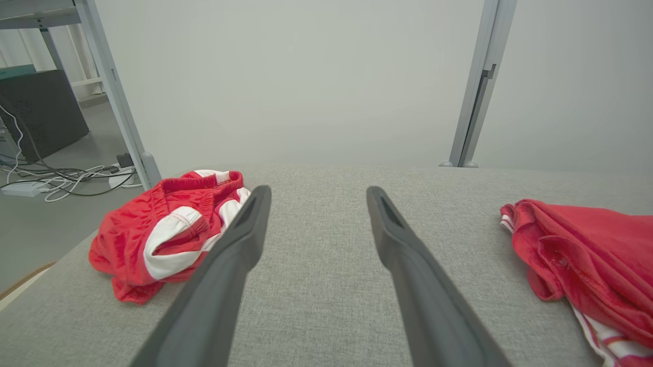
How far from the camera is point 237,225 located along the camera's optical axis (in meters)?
0.083

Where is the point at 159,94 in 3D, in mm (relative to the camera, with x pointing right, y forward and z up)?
(-494, 723, 248)

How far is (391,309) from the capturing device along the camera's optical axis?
0.199m

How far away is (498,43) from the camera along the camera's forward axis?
0.563 metres

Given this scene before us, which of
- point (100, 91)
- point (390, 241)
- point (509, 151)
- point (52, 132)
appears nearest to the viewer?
point (390, 241)

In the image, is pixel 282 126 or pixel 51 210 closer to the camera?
pixel 282 126

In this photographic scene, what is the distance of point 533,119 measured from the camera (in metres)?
0.631

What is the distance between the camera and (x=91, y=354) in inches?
6.96

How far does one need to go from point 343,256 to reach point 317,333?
0.077 metres

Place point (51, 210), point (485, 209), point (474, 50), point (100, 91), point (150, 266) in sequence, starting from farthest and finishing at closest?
point (100, 91), point (51, 210), point (474, 50), point (485, 209), point (150, 266)

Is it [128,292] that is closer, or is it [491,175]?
[128,292]

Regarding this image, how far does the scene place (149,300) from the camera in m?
0.215

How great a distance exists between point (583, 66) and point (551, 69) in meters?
0.075

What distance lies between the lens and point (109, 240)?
0.683 feet

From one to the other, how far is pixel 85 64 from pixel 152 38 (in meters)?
2.981

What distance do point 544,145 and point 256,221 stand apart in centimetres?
84.9

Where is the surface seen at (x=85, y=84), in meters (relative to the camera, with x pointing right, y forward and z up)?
(-2.599, 2.555, 1.009)

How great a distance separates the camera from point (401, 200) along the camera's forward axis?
1.081 feet

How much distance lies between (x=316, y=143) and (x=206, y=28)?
1.344 ft

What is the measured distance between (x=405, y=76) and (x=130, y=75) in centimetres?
77.6

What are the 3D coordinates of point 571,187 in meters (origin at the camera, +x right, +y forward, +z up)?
(0.360, 0.354, -0.014)

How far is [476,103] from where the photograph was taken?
648 mm

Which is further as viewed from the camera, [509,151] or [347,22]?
[509,151]
